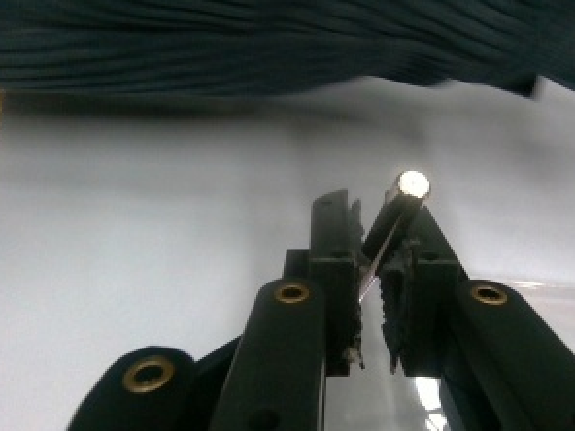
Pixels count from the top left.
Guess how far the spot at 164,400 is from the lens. About 2.2 inches.
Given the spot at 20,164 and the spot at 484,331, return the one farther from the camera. The spot at 20,164.
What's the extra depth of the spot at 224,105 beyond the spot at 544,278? About 1.5 inches.
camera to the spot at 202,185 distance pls About 7.5 inches.
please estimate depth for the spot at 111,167 About 7.5 inches.
